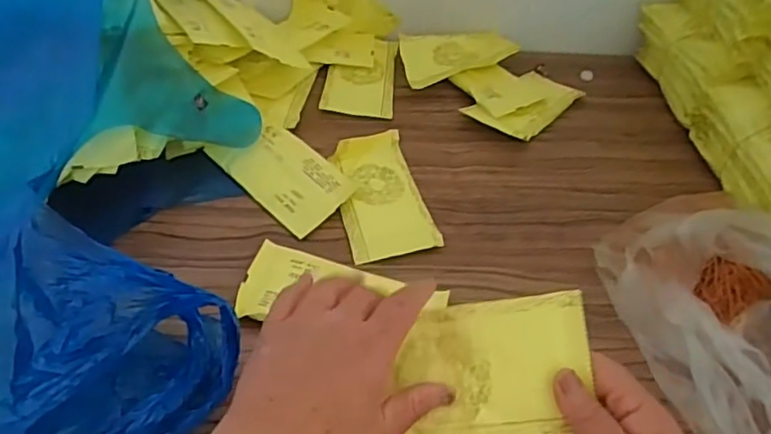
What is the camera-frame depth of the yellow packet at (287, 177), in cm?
61.1
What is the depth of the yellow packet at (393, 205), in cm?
60.0
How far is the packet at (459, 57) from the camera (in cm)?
76.6
